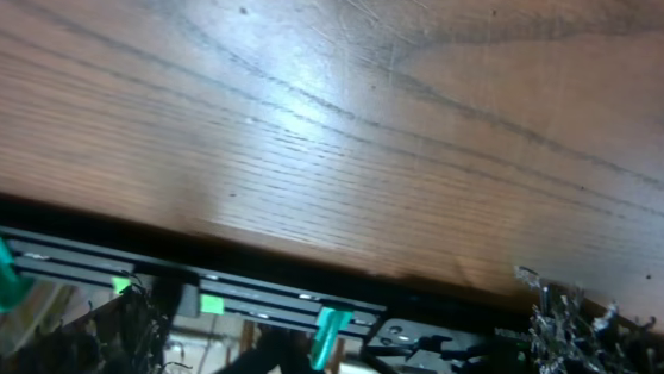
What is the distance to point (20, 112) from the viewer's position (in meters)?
0.20

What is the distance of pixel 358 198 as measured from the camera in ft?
0.74

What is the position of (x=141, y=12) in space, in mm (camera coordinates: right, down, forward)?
(-80, -73, 160)

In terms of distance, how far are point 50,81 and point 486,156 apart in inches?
8.62

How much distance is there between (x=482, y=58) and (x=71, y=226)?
264 millimetres

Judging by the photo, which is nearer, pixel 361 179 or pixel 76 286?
pixel 361 179

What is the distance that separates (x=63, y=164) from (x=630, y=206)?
32.4 centimetres

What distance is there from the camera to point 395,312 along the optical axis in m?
0.27

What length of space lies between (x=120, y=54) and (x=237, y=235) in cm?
12.9

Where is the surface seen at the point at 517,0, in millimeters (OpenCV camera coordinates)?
(70, -71, 144)

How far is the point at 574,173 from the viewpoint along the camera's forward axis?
0.651 ft

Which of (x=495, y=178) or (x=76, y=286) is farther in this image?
(x=76, y=286)

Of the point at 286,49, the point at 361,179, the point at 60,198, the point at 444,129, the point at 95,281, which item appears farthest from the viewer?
the point at 95,281

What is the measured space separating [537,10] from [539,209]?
0.12 metres

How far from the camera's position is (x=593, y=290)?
0.879 feet

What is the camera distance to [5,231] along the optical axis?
24.5 centimetres

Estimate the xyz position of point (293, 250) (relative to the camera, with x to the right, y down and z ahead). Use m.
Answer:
(-0.026, 0.043, 0.264)

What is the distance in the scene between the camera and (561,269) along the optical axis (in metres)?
0.26

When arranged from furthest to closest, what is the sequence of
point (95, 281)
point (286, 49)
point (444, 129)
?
point (95, 281)
point (444, 129)
point (286, 49)

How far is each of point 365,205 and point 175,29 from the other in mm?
133

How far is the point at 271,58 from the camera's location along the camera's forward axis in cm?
16.9

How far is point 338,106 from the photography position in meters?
0.18

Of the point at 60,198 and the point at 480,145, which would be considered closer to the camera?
the point at 480,145
